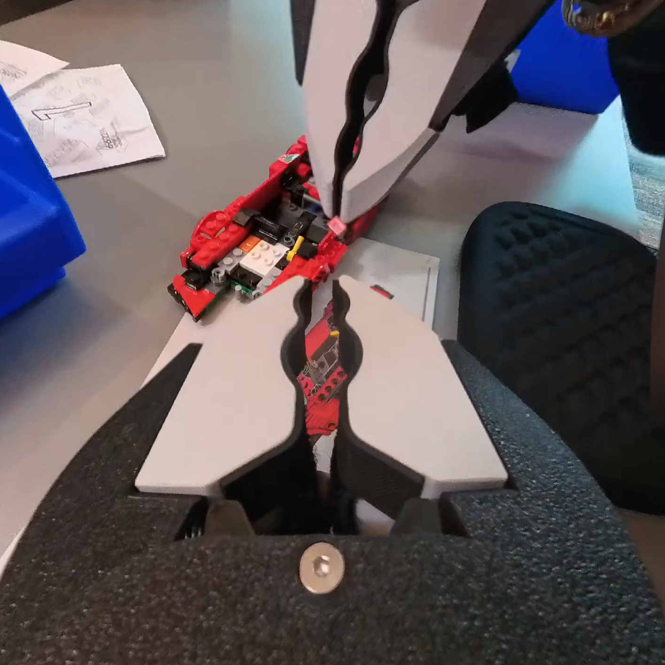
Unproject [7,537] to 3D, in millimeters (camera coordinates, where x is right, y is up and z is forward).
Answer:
(-114, -71, 135)

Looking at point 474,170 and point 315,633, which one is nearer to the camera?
point 315,633

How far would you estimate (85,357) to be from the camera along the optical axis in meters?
0.17

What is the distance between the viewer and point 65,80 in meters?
0.27

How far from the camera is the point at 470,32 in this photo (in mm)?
118

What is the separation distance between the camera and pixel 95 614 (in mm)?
48

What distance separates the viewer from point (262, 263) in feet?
0.64

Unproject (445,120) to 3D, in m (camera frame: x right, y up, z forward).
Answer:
(0.042, 0.078, 0.134)

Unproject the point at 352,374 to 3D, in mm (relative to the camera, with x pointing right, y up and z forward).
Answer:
(6, -11, 105)

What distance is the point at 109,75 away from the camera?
0.934 feet

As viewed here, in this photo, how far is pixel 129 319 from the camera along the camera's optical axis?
185 mm

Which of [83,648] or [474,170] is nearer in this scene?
[83,648]

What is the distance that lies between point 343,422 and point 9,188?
17.9cm

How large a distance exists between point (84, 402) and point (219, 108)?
249 millimetres

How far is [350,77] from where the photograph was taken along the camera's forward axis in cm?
13.9

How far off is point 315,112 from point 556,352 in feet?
0.53

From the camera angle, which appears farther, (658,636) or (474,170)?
(474,170)

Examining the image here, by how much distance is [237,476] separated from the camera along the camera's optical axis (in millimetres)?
67

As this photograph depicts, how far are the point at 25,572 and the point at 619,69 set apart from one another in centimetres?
27.1

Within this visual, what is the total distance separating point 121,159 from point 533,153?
1.090ft

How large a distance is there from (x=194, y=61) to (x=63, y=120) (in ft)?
0.47
